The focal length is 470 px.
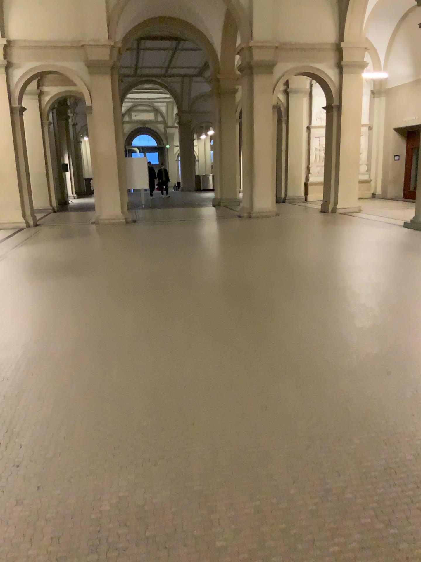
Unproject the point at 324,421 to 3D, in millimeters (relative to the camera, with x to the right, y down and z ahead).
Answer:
(678, 865, 2748)

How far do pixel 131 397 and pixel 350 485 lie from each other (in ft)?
4.90

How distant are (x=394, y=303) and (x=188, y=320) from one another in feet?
7.29

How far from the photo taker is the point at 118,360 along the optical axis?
12.2ft

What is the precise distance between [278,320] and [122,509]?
2787 mm

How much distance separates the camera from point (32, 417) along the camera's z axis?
2887mm

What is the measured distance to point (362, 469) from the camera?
231 centimetres

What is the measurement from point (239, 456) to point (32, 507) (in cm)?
101

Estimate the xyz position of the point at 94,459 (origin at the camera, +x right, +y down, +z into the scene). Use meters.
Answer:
(-0.61, 0.97, 2.45)

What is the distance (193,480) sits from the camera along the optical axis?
226 centimetres

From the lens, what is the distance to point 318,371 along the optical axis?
3.43 metres

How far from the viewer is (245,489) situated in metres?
2.19

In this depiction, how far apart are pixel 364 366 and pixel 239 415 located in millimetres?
1173

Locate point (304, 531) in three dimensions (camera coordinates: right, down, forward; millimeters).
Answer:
(394, 1059, 1925)

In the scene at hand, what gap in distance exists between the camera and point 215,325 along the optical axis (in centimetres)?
454

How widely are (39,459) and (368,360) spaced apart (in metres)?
2.43

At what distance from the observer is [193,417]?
112 inches

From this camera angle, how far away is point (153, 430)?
8.88 feet
